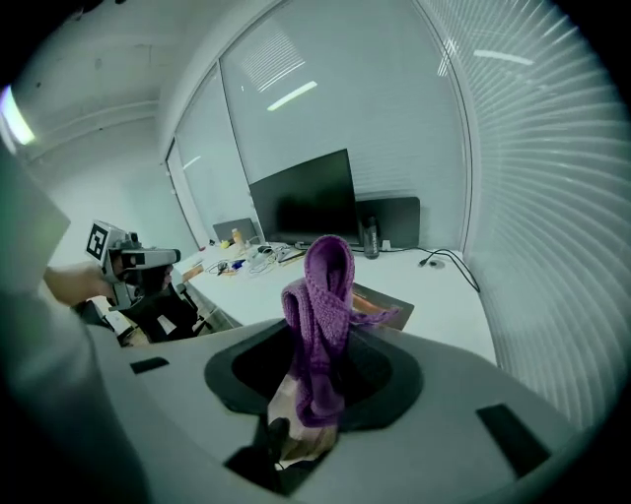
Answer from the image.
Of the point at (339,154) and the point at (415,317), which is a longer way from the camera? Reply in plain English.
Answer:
The point at (339,154) is more distant.
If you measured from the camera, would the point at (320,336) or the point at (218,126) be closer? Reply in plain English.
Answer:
That's the point at (320,336).
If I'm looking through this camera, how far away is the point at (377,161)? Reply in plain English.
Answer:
Depth: 58.8 cm.
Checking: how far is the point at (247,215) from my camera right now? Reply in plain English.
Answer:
The point at (247,215) sits about 114.5 cm away.
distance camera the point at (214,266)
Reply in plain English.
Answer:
About 104.8 cm from the camera.
